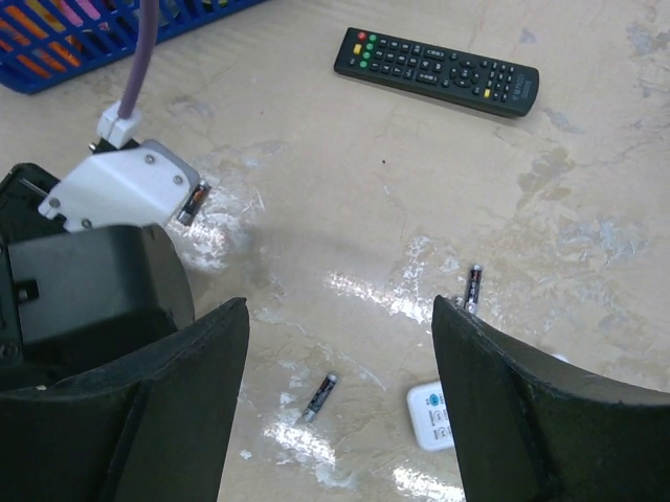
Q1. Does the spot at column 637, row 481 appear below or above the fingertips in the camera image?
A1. The spot at column 637, row 481 appears below the fingertips in the camera image.

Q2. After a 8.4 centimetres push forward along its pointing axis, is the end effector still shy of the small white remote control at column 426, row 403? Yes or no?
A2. no

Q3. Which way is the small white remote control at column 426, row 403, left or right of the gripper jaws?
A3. Pretty sure it's right.

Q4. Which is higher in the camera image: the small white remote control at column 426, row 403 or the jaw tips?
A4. In the camera image, the jaw tips appear higher than the small white remote control at column 426, row 403.

